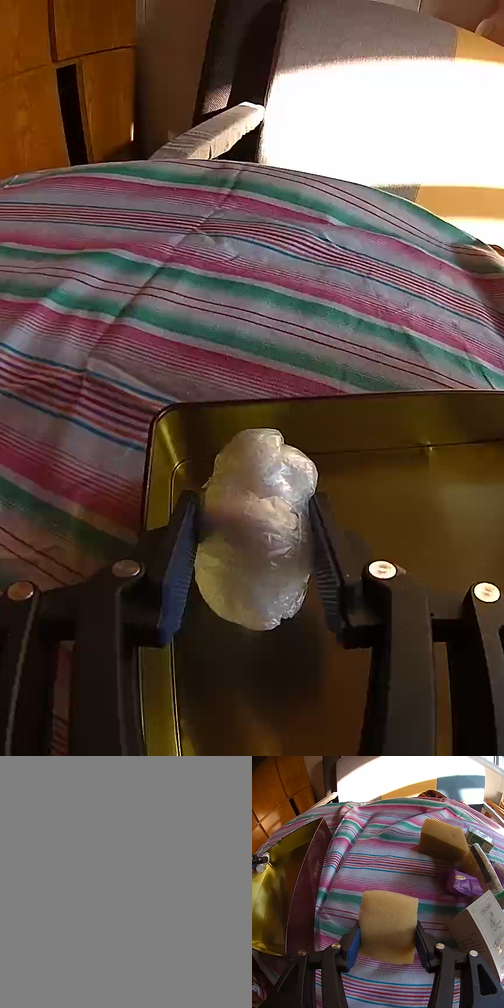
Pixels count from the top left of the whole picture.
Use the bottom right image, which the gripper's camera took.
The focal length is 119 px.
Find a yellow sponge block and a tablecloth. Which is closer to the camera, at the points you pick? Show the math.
Yellow sponge block: at (388, 924), depth ≈ 10.1 cm
Tablecloth: at (390, 864), depth ≈ 18.2 cm
Compare the depths: 10.1 < 18.2
Closer: yellow sponge block
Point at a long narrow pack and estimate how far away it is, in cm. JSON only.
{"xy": [487, 870], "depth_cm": 12.6}
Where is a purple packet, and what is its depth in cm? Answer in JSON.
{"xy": [463, 884], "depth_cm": 11.9}
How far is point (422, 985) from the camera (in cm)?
9.9
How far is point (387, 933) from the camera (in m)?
0.100
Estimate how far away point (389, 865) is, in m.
0.180
